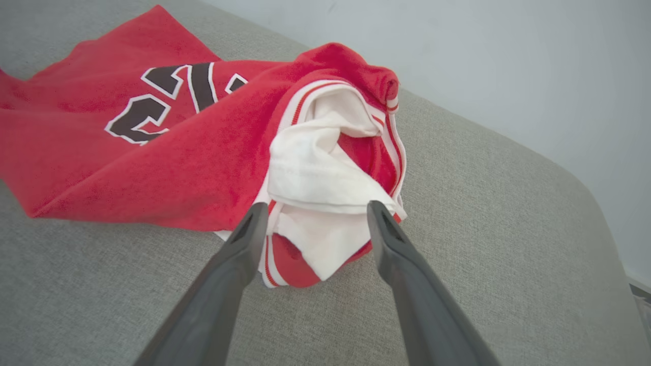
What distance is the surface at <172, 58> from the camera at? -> ~21.8 cm
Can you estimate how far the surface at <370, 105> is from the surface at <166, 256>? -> ~16.9 cm
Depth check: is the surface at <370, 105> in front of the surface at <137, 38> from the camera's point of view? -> yes
